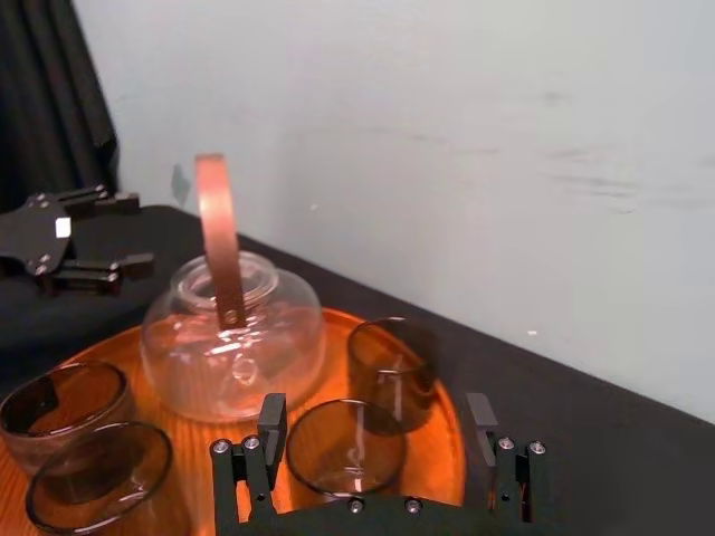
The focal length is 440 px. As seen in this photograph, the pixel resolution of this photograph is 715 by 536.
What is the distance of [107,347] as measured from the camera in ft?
1.293

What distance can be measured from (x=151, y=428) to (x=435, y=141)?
332 millimetres

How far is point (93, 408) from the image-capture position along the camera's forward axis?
12.20 inches

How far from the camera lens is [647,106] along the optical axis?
29.8 cm

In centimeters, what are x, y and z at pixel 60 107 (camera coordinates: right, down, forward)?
(-58.1, -32.5, 84.6)

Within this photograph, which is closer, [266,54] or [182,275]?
[182,275]

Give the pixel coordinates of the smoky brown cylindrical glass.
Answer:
(348, 447)

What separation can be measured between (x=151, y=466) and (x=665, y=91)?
404 millimetres

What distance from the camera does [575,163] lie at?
0.340 meters

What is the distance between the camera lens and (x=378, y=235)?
50.6 centimetres

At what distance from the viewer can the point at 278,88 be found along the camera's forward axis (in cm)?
53.6

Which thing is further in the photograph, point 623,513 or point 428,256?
point 428,256

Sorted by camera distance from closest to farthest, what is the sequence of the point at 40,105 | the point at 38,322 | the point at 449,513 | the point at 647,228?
the point at 449,513 → the point at 647,228 → the point at 38,322 → the point at 40,105

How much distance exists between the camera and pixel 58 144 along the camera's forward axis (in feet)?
2.826

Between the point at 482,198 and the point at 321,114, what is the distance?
0.713 ft

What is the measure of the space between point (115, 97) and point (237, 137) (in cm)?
40.7

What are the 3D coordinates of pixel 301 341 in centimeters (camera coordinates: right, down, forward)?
(-4.4, 4.9, 32.7)

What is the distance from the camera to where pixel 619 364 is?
14.46 inches
